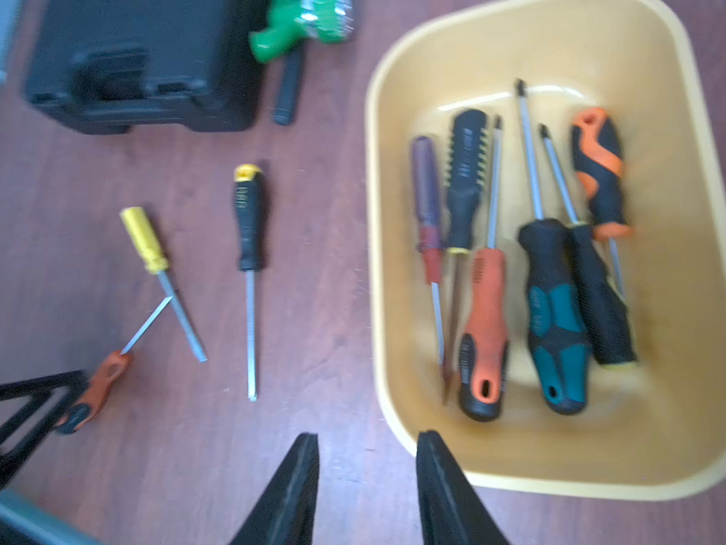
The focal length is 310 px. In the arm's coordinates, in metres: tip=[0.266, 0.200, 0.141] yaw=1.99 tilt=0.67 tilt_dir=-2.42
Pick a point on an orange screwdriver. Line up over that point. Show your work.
Orange screwdriver: pixel (485, 338)
Where the gripper would land: (406, 397)
Error right in the image ~ 0.047 m
Error up in the image ~ 0.031 m
Image right, in the arm's axes = (cos(yaw), sin(yaw)) = (cos(1.99), sin(1.99)) = (-0.407, 0.913)
Image up, in the arm's axes = (-sin(yaw), cos(yaw)) = (-0.913, -0.407)
Move = error right * image right + error up * image up = 0.047 * (-0.407, 0.913) + 0.031 * (-0.913, -0.407) = (-0.047, 0.030) m
Target = tip + move = (0.266, 0.200) + (-0.047, 0.030) = (0.219, 0.230) m
Length of the move = sqrt((-0.047)**2 + 0.030**2) = 0.056 m
Lined up already (within 0.02 m)? 0.056 >= 0.02, so no
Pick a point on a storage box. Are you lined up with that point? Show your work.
Storage box: pixel (664, 430)
Where the gripper would land: (406, 397)
Error right in the image ~ 0.129 m
Error up in the image ~ -0.012 m
Image right, in the arm's axes = (cos(yaw), sin(yaw)) = (cos(1.99), sin(1.99)) = (-0.407, 0.913)
Image up, in the arm's axes = (-sin(yaw), cos(yaw)) = (-0.913, -0.407)
Move = error right * image right + error up * image up = 0.129 * (-0.407, 0.913) + (-0.012) * (-0.913, -0.407) = (-0.042, 0.123) m
Target = tip + move = (0.266, 0.200) + (-0.042, 0.123) = (0.224, 0.323) m
Length of the move = sqrt((-0.042)**2 + 0.123**2) = 0.130 m
Lined up (within 0.02 m)? 0.130 >= 0.02, so no
